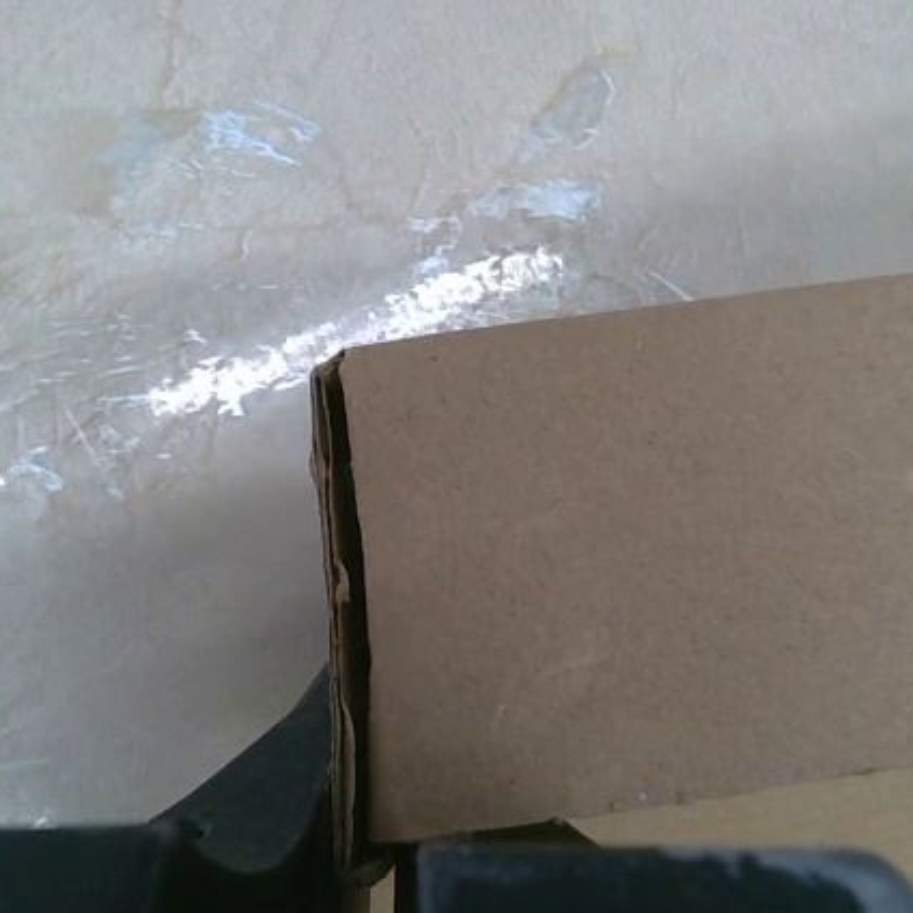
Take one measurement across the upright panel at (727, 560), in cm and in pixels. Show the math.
Real size ~ 4.7 cm
Opposite edges: (695, 303), (756, 791)
Size in the image = sqrt((756 - 695)**2 + (791 - 303)**2) = 492 px
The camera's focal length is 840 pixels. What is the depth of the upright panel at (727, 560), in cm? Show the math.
Depth = focal length * real size / size in the image = 840 * 4.7 / 492 = 8.0 cm
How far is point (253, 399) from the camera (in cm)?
18.1
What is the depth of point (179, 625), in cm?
17.9
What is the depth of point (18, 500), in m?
0.17
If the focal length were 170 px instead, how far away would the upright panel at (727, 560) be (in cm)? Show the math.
Depth = focal length * real size / size in the image = 170 * 4.7 / 492 = 1.6 cm
